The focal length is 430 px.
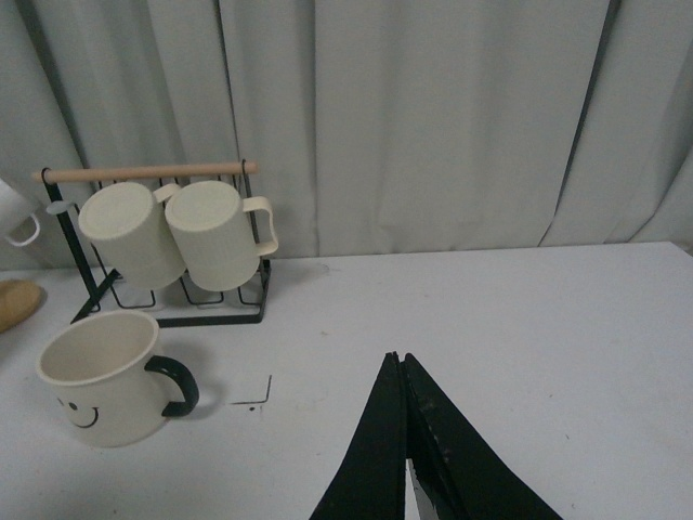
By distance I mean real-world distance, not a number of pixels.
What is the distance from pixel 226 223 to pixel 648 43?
49.4 cm

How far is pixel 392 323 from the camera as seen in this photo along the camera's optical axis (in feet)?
1.702

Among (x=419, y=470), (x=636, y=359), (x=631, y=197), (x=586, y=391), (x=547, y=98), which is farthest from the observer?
(x=631, y=197)

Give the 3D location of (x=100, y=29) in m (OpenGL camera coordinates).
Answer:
(-0.253, 0.242, -0.439)

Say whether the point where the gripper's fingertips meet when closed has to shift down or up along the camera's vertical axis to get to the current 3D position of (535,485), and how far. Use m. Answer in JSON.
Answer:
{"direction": "down", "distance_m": 0.153}

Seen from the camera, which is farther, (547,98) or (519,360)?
(547,98)

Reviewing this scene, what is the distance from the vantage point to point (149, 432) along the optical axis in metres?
0.386

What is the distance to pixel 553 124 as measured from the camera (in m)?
0.528

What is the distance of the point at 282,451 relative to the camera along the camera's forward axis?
14.66 inches

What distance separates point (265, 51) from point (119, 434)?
40.3cm

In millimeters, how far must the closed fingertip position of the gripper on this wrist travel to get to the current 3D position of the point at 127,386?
307

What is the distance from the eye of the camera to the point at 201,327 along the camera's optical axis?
51.6 cm

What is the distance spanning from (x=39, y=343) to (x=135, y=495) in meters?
0.266

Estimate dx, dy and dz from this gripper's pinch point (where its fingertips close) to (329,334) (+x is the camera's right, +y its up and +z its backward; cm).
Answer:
(-2.8, -5.8, -40.3)

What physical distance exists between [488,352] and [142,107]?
483 mm

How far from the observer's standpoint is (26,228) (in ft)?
1.812

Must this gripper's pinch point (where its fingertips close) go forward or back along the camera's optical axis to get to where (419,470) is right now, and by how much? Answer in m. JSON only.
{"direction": "back", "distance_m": 0.021}

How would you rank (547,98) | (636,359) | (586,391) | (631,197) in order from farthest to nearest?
(631,197)
(547,98)
(636,359)
(586,391)

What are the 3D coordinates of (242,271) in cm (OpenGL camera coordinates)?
(-11.5, -0.7, -47.3)

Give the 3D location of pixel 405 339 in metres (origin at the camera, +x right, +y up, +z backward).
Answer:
(0.067, -0.085, -0.494)

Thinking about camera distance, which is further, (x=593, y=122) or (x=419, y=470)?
(x=593, y=122)

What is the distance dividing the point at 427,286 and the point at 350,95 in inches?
10.29

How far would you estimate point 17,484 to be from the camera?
0.351 m

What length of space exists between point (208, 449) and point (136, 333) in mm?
125

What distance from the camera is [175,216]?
1.373 ft

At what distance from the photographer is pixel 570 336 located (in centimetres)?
49.3
